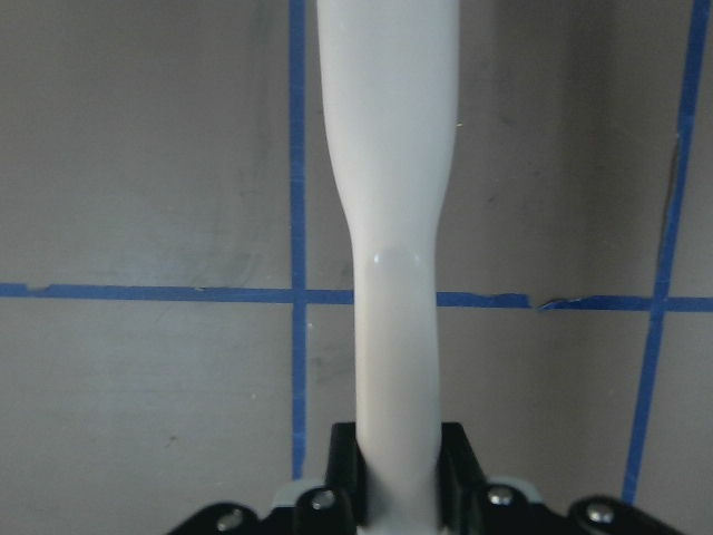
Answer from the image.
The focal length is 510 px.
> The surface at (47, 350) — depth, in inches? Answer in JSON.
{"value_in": 14.4}
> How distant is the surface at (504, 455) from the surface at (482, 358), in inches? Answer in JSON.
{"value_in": 3.0}
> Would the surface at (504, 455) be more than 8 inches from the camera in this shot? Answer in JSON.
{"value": true}
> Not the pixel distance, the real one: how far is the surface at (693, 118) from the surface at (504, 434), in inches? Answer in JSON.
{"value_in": 9.4}
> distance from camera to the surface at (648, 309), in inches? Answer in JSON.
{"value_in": 13.4}
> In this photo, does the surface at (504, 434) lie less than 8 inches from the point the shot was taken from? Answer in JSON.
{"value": false}
